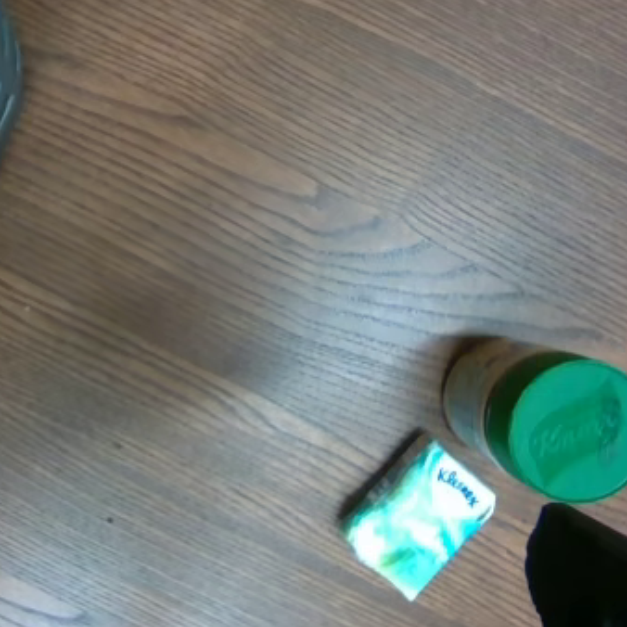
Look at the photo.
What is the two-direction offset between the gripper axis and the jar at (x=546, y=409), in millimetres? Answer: right 134 millimetres, then down 80 millimetres
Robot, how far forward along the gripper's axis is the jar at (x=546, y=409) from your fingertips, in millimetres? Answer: 148 millimetres
